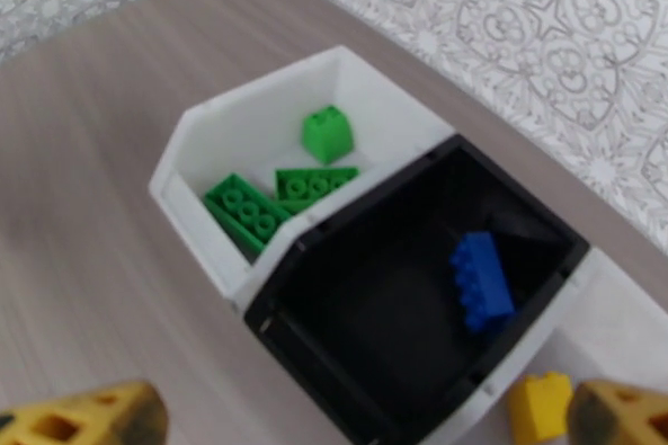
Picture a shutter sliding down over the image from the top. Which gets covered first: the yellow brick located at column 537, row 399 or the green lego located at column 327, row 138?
the green lego
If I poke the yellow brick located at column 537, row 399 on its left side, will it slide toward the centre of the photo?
no
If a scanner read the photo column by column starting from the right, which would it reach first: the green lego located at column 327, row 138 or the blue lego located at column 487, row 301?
the blue lego
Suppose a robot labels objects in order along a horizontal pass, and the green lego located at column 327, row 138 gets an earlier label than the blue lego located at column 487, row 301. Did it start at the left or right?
left
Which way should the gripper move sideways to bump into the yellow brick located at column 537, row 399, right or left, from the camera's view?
right
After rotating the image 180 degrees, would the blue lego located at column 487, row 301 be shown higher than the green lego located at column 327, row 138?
yes
